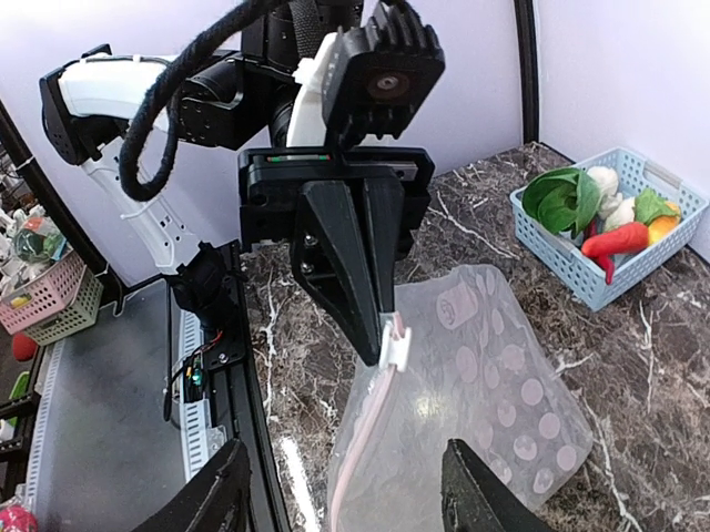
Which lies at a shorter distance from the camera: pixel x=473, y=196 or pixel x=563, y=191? pixel x=563, y=191
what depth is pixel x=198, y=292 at 499 millimetres
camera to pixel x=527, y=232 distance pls 523 millimetres
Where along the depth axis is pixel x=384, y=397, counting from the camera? 129 millimetres
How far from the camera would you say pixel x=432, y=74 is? 115 millimetres
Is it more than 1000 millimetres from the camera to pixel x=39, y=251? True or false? false
